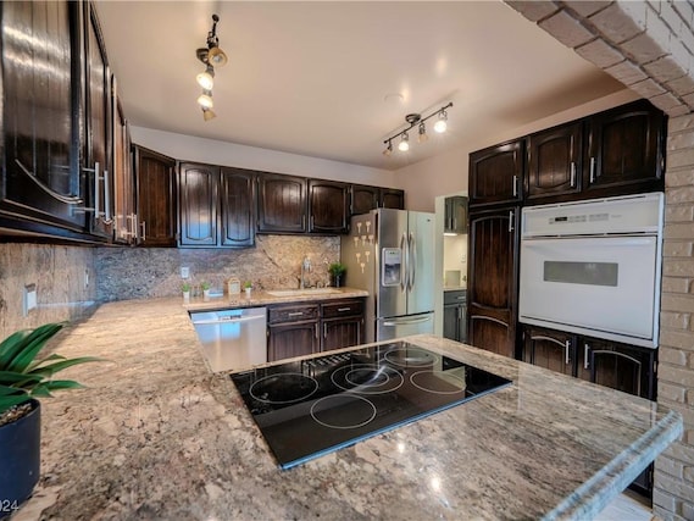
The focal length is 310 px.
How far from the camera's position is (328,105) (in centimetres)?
245

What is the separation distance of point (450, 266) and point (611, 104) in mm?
2640

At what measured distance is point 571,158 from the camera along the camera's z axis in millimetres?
2027

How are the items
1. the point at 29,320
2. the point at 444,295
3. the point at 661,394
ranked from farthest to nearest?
the point at 444,295 → the point at 661,394 → the point at 29,320

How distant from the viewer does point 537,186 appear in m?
2.20

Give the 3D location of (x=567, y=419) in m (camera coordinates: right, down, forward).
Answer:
(0.60, 0.43, 0.85)

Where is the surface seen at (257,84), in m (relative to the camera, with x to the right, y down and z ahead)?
(-0.62, -1.22, 2.12)

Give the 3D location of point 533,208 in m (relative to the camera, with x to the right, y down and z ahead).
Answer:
(1.31, -0.37, 2.19)

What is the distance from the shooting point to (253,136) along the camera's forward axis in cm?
309

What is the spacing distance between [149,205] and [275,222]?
3.82ft

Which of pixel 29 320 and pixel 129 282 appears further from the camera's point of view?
pixel 129 282

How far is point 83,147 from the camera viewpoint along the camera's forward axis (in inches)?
30.5

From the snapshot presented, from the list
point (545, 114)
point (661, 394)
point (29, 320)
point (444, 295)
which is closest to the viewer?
point (29, 320)

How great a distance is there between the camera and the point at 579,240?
6.41 ft

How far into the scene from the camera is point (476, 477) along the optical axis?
2.00 feet

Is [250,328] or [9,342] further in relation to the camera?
[250,328]

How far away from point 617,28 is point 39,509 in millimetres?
1901

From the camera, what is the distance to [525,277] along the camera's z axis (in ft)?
7.41

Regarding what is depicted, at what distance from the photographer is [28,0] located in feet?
1.68

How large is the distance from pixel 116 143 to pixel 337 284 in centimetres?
272

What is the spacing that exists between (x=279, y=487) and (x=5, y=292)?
3.96 feet

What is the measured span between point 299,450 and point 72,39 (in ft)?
3.67

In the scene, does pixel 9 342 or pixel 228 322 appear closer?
pixel 9 342
